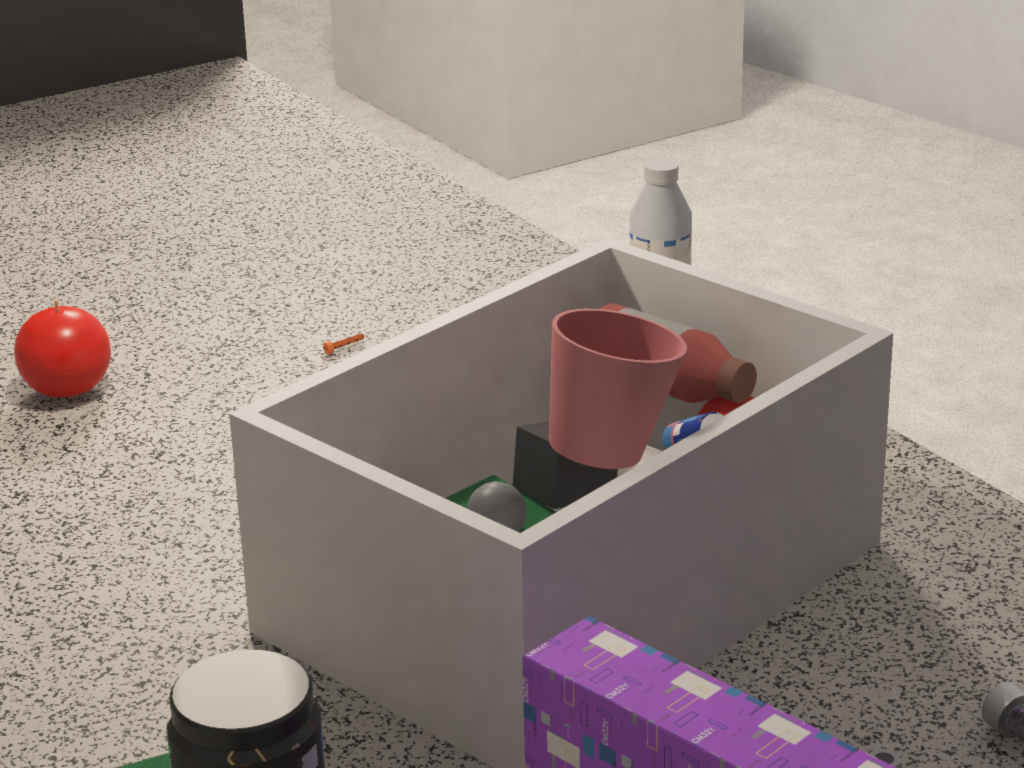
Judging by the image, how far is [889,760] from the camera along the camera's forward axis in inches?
51.71

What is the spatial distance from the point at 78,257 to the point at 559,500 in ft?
2.577

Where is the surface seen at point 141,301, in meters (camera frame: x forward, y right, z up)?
(1.959, -0.341, 0.076)

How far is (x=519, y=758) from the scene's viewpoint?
130.2cm

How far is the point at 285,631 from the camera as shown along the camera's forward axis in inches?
56.49

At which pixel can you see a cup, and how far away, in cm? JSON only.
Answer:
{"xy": [607, 388], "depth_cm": 137.2}

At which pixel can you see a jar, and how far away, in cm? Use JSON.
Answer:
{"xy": [245, 714], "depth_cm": 114.3}

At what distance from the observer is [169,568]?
1.543m

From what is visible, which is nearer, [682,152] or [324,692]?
[324,692]

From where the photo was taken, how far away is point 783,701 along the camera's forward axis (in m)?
1.380

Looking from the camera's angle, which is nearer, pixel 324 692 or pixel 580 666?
pixel 580 666

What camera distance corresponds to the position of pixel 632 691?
1094 mm

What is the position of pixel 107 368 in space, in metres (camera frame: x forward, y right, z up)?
(1.785, -0.339, 0.013)

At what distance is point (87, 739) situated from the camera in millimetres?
1360

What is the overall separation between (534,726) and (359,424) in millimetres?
381

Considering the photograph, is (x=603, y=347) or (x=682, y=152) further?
(x=682, y=152)

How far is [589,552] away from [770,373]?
1.059ft

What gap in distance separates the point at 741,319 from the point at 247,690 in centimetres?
54.2

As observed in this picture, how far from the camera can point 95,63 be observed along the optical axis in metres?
2.494
